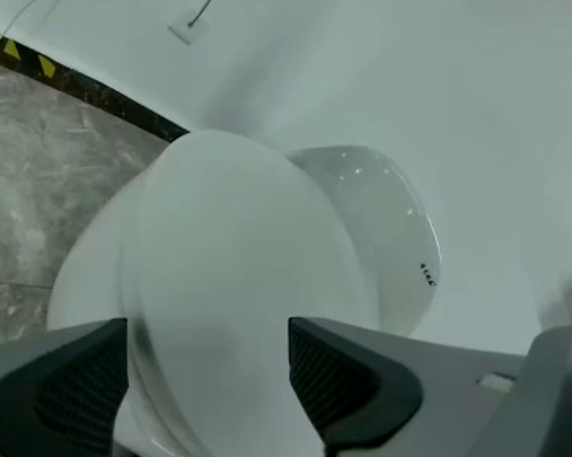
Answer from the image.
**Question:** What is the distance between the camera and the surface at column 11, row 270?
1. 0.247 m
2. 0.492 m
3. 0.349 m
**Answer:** 1.

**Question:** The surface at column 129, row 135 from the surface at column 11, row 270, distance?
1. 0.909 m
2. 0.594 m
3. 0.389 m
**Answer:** 2.

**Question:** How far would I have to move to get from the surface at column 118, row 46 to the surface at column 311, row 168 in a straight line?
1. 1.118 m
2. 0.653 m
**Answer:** 2.

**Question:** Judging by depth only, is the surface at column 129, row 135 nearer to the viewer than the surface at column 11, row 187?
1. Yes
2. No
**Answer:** 2.

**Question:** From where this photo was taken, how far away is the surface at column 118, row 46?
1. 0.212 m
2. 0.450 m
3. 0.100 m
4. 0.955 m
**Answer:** 2.

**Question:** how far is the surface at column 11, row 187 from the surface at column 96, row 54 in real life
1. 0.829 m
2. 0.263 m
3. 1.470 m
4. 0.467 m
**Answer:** 4.

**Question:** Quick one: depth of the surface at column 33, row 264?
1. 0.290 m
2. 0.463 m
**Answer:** 1.

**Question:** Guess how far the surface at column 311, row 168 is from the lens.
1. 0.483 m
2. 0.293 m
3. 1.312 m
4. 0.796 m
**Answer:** 1.

